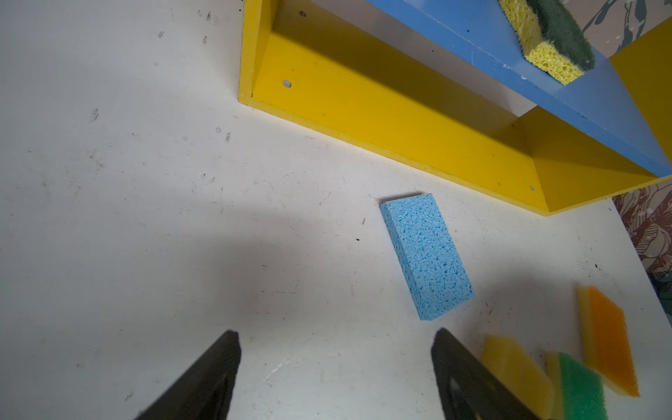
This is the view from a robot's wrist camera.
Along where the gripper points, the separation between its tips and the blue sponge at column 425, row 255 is 143 mm.
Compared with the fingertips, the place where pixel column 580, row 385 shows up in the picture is lower.
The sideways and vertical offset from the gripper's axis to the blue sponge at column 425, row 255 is 99 mm to the right and 72 mm down.
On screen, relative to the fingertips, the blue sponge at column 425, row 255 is higher.
